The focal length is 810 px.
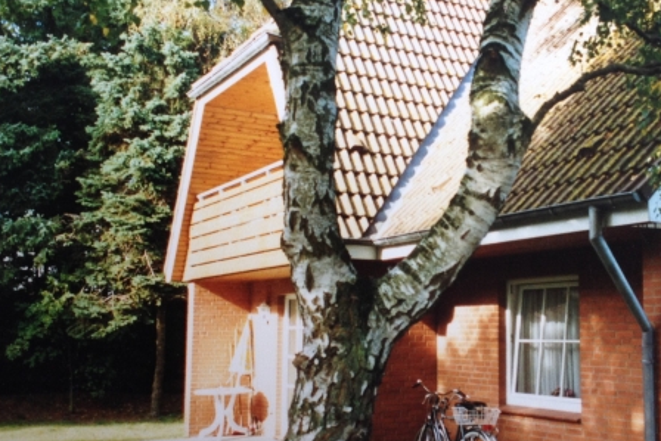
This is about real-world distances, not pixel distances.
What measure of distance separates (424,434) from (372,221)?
266 centimetres

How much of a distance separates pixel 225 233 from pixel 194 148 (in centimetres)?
223

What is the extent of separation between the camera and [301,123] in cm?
422

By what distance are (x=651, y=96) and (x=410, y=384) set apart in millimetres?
5410

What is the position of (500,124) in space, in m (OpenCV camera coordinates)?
(0.91, -0.51, 4.29)

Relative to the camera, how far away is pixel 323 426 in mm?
3745

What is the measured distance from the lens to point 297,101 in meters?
4.27

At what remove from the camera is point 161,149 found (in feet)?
59.2

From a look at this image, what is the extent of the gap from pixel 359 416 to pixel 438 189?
6242 mm

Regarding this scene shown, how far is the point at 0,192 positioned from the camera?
18.8m

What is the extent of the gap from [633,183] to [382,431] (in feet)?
16.0

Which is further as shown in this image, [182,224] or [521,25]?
[182,224]

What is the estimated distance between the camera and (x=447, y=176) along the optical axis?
9992mm

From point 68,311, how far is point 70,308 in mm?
99

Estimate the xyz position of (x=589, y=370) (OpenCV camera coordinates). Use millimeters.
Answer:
(2611, 1517, 7941)

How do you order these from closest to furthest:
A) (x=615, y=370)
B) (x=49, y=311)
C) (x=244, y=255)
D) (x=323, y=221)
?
(x=323, y=221) < (x=615, y=370) < (x=244, y=255) < (x=49, y=311)

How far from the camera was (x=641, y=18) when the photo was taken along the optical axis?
5880mm

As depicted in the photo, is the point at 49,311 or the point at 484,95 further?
the point at 49,311

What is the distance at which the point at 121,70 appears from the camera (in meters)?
19.1

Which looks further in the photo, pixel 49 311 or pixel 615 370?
pixel 49 311

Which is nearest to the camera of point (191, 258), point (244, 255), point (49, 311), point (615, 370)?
point (615, 370)

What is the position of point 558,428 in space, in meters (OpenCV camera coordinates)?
(2.39, 2.18, 8.24)

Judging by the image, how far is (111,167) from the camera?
60.1 ft
